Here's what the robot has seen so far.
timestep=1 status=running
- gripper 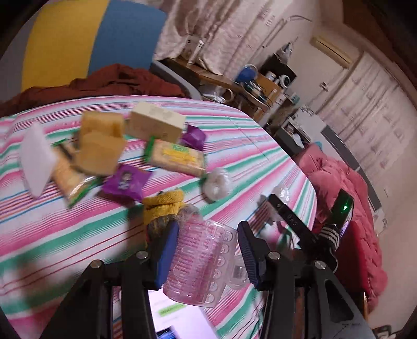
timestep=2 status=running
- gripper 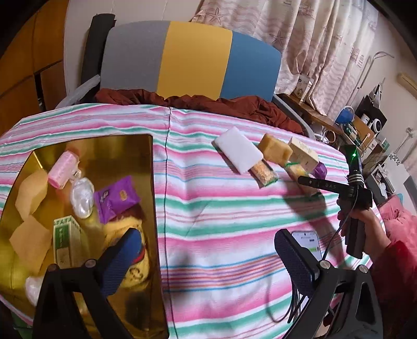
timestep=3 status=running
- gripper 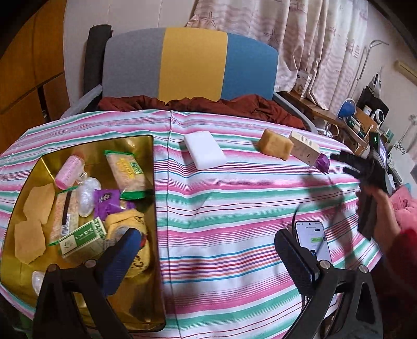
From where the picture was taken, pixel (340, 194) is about three hundred twenty-two millimetres away.
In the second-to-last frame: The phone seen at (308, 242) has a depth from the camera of two hundred twenty-one millimetres.
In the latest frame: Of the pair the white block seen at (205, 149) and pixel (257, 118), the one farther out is pixel (257, 118).
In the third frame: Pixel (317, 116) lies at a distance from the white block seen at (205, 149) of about one thousand four millimetres.
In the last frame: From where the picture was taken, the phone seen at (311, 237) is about two hundred ten millimetres away.
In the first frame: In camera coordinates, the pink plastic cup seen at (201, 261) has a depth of one hundred two millimetres.
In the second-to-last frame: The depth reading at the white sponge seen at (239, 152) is three hundred seven millimetres.
